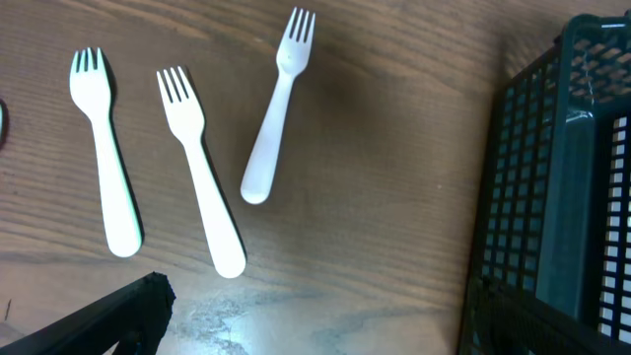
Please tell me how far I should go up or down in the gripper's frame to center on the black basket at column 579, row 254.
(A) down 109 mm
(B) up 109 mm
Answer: (A)
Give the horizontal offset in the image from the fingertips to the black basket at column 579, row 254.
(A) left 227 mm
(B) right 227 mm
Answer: (B)
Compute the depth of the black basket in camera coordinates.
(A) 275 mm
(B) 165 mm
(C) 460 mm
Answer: (A)
